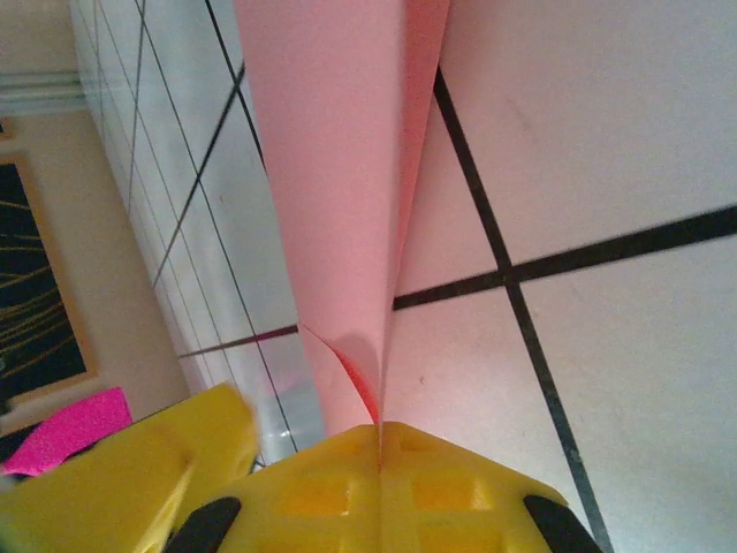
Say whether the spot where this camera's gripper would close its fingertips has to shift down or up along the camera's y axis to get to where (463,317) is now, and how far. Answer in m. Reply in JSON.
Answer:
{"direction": "up", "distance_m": 0.026}

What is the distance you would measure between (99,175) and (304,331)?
2.062 feet

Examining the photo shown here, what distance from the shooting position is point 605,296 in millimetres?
77

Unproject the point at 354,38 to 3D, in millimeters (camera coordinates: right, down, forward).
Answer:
(-3, -56, 105)

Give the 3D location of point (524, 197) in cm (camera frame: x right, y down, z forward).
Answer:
(2.9, -1.6, 8.5)

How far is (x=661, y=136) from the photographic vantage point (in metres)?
0.063

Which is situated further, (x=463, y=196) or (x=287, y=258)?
(x=287, y=258)

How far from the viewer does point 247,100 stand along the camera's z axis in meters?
0.176

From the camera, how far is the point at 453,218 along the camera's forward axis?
0.102m

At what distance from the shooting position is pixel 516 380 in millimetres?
101

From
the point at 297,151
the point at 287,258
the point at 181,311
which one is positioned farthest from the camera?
the point at 181,311

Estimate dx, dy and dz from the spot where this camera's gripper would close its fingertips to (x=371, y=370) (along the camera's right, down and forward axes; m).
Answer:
(-0.001, -0.005, 0.058)

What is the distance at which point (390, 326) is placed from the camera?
0.452 feet

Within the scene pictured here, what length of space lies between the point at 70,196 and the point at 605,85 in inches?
29.46

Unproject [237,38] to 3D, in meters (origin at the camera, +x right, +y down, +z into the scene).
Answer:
(-0.048, -0.089, 0.165)

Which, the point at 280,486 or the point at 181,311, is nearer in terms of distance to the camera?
the point at 280,486

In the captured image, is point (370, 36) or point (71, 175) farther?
point (71, 175)

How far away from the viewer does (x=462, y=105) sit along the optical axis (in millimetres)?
90

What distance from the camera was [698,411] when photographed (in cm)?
7.0

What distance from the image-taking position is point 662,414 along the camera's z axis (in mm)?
75

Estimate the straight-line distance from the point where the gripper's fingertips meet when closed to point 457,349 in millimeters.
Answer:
34

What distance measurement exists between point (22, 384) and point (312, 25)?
0.677 meters

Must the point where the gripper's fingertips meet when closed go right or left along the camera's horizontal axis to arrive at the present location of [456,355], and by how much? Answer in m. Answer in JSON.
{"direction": "right", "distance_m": 0.020}

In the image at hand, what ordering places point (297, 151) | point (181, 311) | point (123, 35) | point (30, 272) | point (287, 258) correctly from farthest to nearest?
point (30, 272) > point (181, 311) > point (123, 35) > point (287, 258) > point (297, 151)

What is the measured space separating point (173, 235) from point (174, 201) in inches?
2.15

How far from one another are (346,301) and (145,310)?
1.988 ft

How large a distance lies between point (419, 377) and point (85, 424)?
1.597 feet
